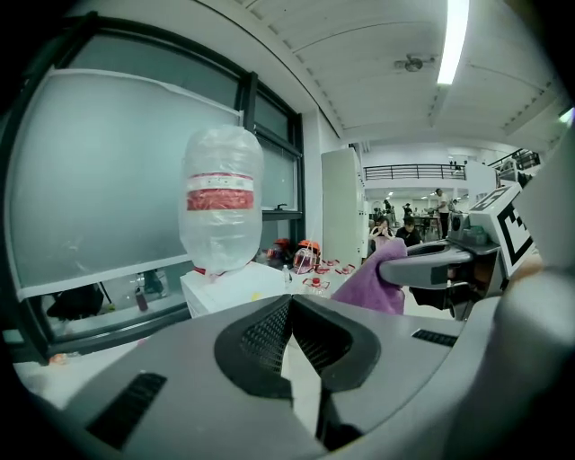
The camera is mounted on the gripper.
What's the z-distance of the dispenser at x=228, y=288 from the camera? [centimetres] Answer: 34.7 centimetres
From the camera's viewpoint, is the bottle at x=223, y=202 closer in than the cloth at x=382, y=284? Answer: no
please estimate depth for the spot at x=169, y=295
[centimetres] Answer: 71.1 centimetres
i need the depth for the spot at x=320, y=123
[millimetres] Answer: 1581 millimetres
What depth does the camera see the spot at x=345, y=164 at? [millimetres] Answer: 1409 millimetres
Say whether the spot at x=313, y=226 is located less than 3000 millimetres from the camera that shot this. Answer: yes
